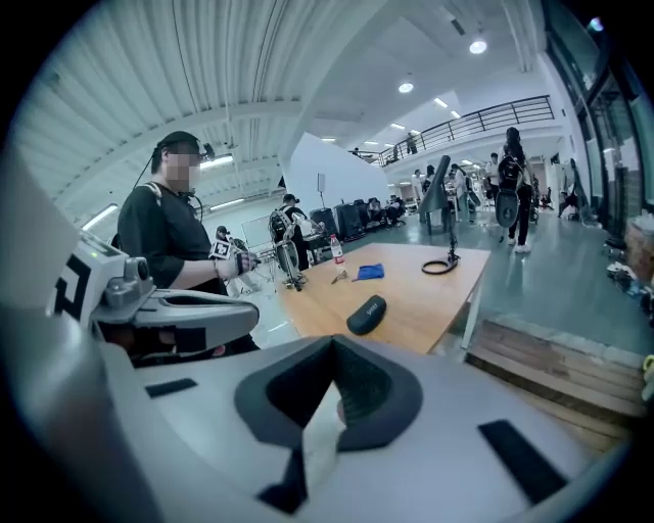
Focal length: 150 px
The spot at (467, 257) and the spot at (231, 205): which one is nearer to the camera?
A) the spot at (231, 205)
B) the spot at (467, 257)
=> B
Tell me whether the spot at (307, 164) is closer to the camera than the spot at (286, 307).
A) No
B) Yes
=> A
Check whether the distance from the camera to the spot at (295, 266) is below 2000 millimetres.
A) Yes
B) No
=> A
